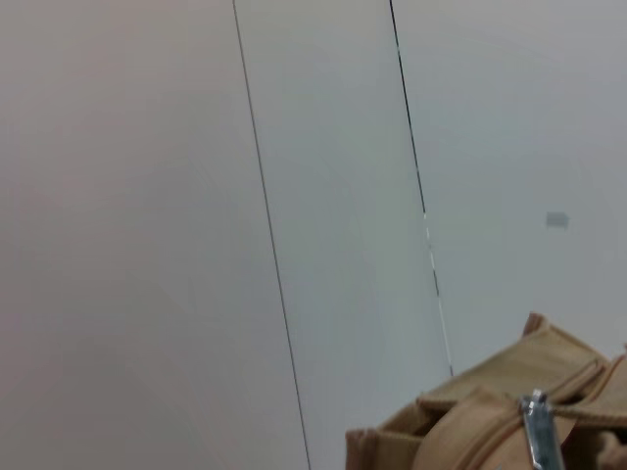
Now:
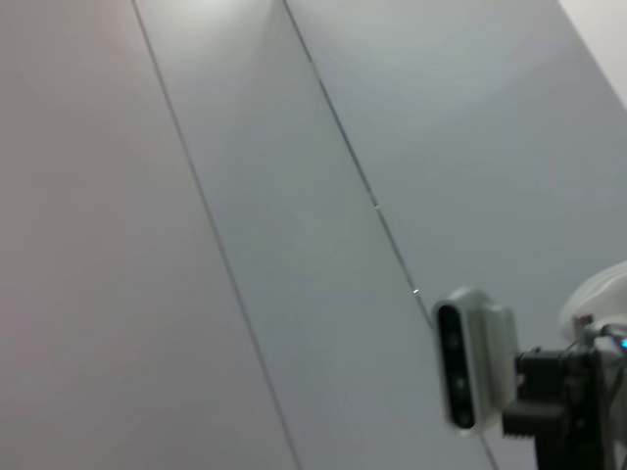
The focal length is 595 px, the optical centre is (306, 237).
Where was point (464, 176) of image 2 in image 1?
[499, 23]
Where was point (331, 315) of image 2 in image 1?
[334, 138]
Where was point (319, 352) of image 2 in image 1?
[317, 171]
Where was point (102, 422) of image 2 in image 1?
[108, 183]
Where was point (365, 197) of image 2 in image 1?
[388, 24]
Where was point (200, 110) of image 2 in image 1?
out of view
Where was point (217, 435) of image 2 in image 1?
[213, 223]
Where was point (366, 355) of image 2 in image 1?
[358, 185]
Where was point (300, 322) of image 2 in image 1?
[304, 137]
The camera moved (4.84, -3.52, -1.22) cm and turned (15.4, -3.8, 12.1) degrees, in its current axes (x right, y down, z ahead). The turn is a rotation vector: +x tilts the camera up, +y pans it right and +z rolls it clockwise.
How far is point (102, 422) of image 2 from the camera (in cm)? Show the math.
In image 1: (108, 183)
Lens distortion: small
Without the rotation = (108, 183) rotated by (-15.4, 3.8, -12.1) degrees = (157, 382)
Disparity in x = 157 − 102 = 55 px
Pixels from centre = 157 − 306 = -149 px
Depth = (focal length × move right − pixels from centre × move ahead) / disparity = (595 × 4.84 − (-149) × (-1.22)) / 55 = (2879.8 − 181.78) / 55 = 2698.02 / 55 = 49.1 cm
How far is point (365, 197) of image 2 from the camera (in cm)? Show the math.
In image 1: (388, 24)
Lens distortion: small
Without the rotation = (388, 24) rotated by (-15.4, 3.8, -12.1) degrees = (394, 175)
Disparity in x = 394 − 365 = 29 px
Pixels from centre = 394 − 306 = 88 px
Depth = (focal length × move right − pixels from centre × move ahead) / disparity = (595 × 4.84 − 88 × (-1.22)) / 29 = (2879.8 − (-107.36)) / 29 = 2987.16 / 29 = 103.0 cm
